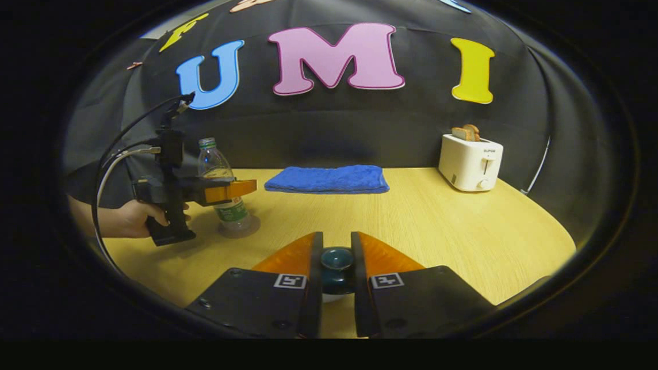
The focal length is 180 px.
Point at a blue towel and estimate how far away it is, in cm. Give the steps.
Pixel: (354, 179)
Opposite edges: (271, 179), (384, 179)
Apparent span = 384 − 271 = 113 px
True span ≈ 35.2 cm
Depth = focal length × true span / apparent span = 180 × 35.2 / 113 = 56.1 cm
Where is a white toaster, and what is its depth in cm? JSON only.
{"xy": [469, 157], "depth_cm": 38.4}
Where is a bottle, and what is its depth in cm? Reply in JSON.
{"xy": [213, 164], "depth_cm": 27.6}
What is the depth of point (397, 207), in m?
0.411
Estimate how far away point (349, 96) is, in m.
0.523
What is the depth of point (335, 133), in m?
0.595
